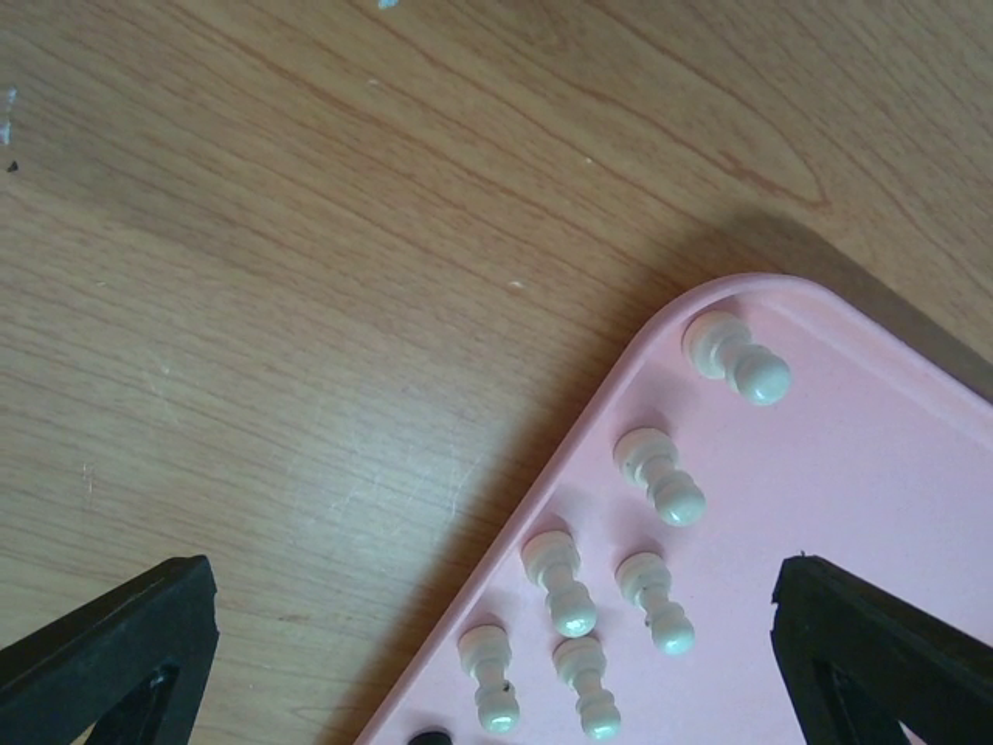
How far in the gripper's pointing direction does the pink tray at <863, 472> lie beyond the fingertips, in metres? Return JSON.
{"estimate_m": 0.081}
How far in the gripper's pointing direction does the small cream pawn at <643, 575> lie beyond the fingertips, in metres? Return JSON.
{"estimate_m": 0.063}
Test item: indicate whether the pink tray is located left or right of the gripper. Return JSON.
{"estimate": "right"}
